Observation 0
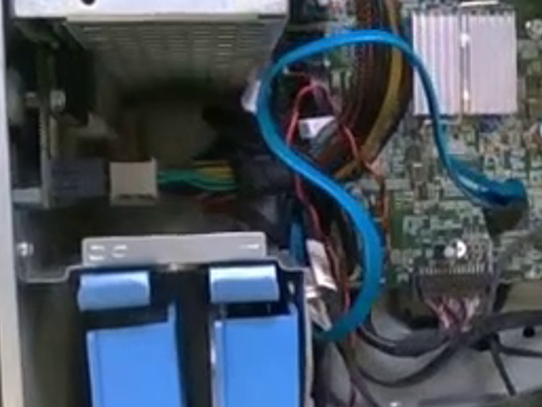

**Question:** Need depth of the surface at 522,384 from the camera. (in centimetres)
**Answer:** 36.6 centimeters

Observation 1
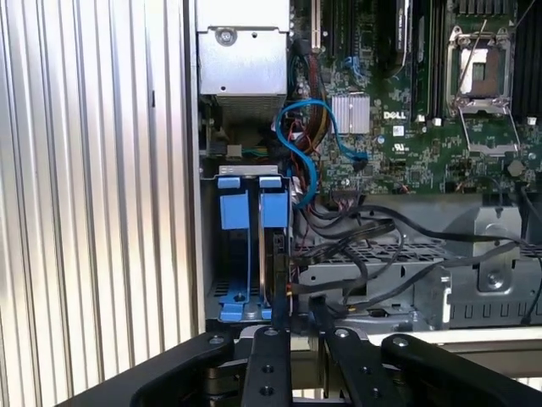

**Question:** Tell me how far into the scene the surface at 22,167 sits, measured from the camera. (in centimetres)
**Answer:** 38.8 centimeters

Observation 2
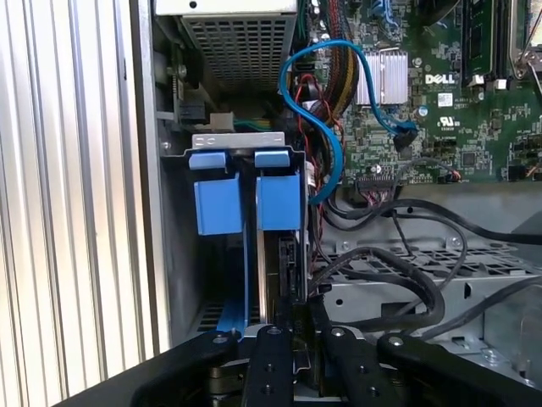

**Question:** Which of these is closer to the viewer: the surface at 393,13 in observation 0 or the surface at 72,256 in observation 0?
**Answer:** The surface at 72,256 in observation 0

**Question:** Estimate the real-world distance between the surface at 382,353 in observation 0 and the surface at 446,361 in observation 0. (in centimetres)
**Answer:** 3.2 centimeters

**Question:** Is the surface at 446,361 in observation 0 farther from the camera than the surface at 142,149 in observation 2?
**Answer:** Yes

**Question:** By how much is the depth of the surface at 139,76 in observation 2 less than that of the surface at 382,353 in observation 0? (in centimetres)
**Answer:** 20.2 centimeters

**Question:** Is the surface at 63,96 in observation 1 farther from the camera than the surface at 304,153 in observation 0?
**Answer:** Yes

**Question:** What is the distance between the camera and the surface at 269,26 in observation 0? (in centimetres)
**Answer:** 20.6 centimeters

